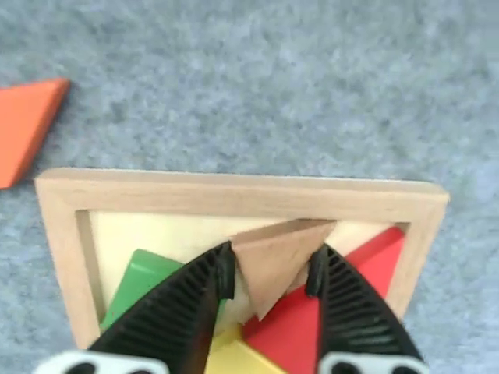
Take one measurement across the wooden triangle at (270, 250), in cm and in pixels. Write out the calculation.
True size ≈ 2.1 cm
Edges: (245, 231), (298, 272)
Size in pixels = √((298 − 245)² + (272 − 231)²) = 67 px
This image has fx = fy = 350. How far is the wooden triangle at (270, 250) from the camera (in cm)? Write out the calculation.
Distance from the camera = focal length × true size / size in pixels = 350 × 2.1 / 67 = 11.0 cm
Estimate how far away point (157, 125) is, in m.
0.101
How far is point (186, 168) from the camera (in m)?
0.108
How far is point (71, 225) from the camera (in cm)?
10.8
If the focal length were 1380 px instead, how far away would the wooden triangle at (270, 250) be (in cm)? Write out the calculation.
Distance from the camera = focal length × true size / size in pixels = 1380 × 2.1 / 67 = 43.3 cm
